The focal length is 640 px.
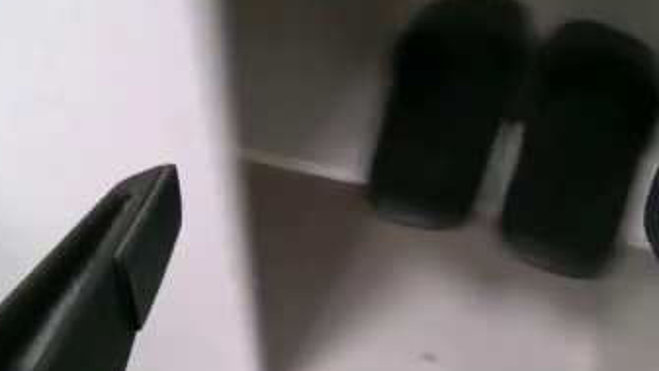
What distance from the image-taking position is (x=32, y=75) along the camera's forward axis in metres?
0.307

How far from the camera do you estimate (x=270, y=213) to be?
0.638m

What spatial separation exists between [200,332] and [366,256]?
0.211 m

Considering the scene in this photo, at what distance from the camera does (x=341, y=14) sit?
0.485 metres

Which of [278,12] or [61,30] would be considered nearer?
[61,30]

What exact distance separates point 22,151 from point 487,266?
1.351 ft

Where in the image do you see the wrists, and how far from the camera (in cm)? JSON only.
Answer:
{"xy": [587, 151], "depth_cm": 37.3}

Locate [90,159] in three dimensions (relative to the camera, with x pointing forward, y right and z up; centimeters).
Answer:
(33.9, -12.2, 1.3)

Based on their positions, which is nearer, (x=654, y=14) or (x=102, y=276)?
(x=102, y=276)

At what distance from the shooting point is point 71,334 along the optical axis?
0.287 feet

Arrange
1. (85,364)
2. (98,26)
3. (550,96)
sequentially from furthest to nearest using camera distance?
(550,96) > (98,26) > (85,364)

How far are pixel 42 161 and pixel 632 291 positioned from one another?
16.82 inches

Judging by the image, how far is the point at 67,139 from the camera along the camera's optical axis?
333 mm

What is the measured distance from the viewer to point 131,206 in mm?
114

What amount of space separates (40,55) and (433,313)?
39.5cm

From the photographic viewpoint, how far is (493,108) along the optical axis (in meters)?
0.396

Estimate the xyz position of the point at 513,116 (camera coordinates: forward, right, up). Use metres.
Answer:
(0.398, 0.117, 0.044)

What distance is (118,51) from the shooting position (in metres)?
0.283
